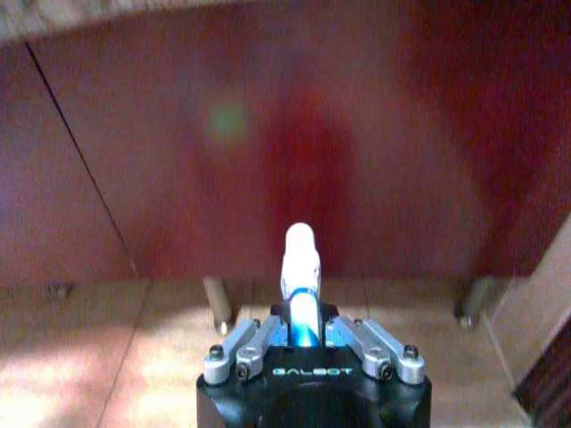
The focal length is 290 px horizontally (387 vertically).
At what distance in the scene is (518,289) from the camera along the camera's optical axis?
562 mm

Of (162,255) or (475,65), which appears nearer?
(475,65)

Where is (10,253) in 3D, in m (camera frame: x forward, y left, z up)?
(0.560, 0.539, -0.049)

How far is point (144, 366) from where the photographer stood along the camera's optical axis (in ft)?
2.242

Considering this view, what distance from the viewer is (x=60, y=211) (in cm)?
49.2

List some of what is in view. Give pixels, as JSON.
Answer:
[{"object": "small white tube", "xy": [301, 267]}]

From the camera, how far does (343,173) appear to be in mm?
420

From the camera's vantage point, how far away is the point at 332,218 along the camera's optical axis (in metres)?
0.464

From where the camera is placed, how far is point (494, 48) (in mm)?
325

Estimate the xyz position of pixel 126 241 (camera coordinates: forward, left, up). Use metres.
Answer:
(0.520, 0.291, -0.029)

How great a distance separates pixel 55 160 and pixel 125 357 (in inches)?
16.39

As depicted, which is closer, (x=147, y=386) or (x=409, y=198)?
(x=409, y=198)

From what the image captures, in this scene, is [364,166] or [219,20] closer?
[219,20]

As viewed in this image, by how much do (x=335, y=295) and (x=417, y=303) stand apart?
0.664 ft

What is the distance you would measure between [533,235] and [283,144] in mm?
417

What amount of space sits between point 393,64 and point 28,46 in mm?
440

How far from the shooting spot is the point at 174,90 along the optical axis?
0.368m

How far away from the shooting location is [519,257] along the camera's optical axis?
1.598ft
